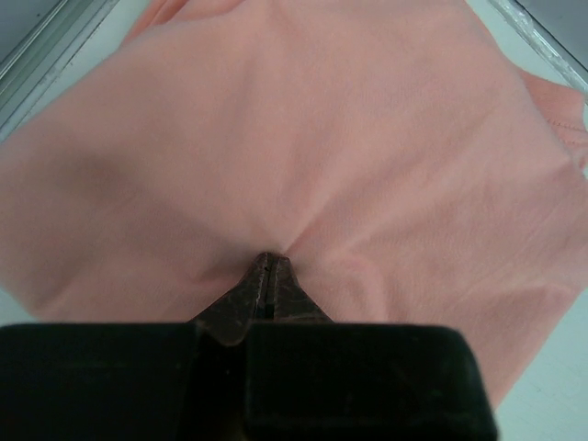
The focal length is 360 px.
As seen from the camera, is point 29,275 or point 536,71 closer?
point 29,275

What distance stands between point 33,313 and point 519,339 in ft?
0.694

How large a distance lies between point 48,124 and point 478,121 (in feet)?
0.611

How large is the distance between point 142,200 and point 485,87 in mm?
167

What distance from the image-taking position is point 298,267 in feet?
0.497

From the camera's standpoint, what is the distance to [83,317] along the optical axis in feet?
0.439

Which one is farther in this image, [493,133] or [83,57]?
[493,133]

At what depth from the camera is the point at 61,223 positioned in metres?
0.134

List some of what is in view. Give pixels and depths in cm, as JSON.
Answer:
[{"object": "salmon-pink t-shirt", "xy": [277, 137], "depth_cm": 15.3}]

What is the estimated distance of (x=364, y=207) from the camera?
0.523 ft

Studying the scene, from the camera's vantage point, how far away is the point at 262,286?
10.7cm

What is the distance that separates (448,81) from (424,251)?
0.269 ft

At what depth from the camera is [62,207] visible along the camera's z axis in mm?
135

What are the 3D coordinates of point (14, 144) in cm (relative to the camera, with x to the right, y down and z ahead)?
(-10.0, -2.9, 13.0)

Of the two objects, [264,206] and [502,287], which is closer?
[264,206]

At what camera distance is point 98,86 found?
137 millimetres

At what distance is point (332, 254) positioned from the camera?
15.4cm

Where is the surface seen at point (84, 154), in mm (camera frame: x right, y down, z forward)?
(-76, -26, 134)
